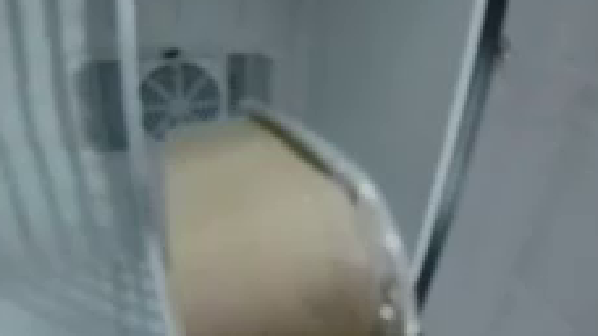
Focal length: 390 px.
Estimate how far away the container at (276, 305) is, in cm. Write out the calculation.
True size ≈ 5.1 cm
Edge pixels: (178, 331), (411, 279)
Size in the image = √((411 - 178)² + (331 - 279)²) = 239 px
Depth = focal length · true size / size in the image = 390 · 5.1 / 239 = 8.3 cm
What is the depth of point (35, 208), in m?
0.347
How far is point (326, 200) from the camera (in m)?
0.090
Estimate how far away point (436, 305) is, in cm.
348.1
